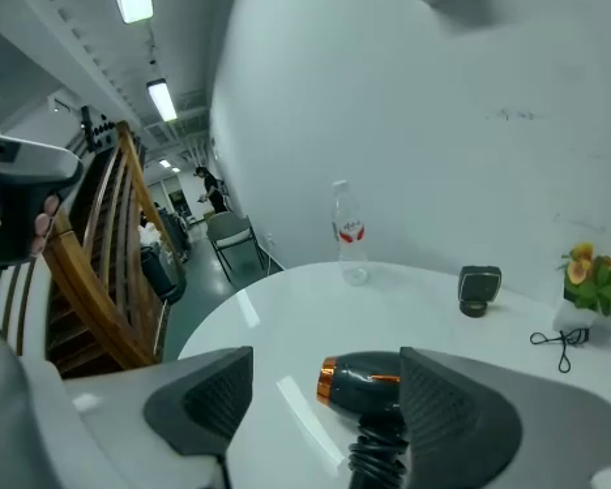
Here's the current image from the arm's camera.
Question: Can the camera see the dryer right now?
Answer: yes

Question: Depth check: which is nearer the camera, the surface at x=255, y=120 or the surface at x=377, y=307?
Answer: the surface at x=377, y=307

